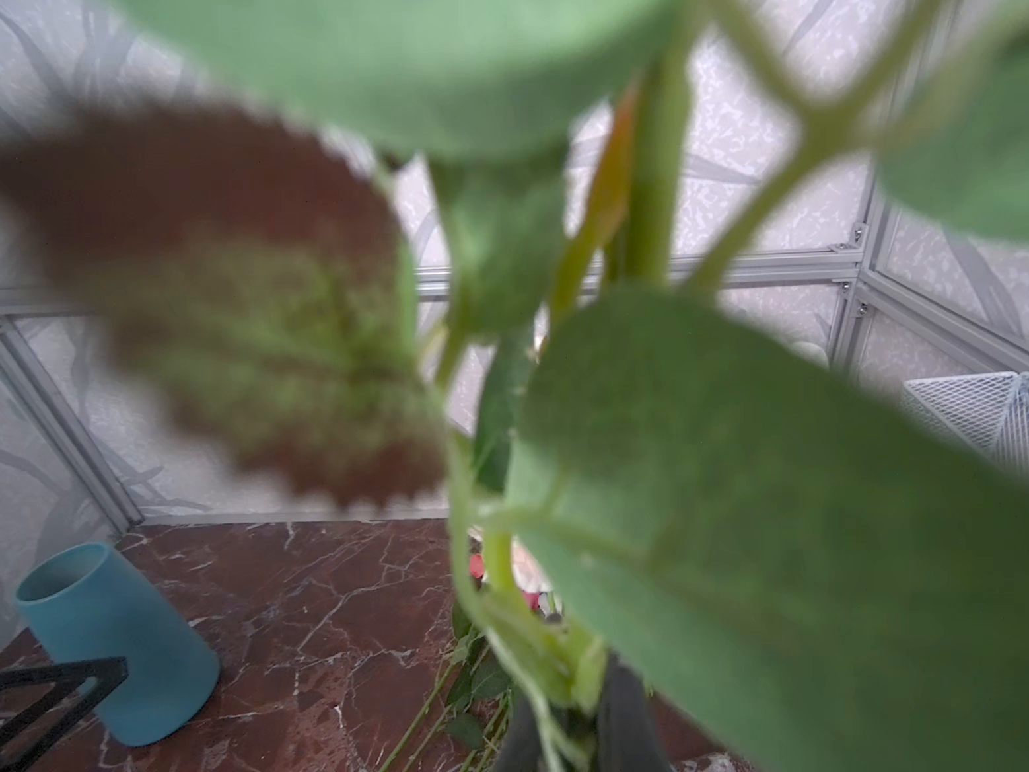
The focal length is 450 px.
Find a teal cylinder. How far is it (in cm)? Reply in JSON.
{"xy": [92, 608], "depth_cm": 42.8}
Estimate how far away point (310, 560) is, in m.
0.704
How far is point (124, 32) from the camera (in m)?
0.492
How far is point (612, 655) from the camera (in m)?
0.077
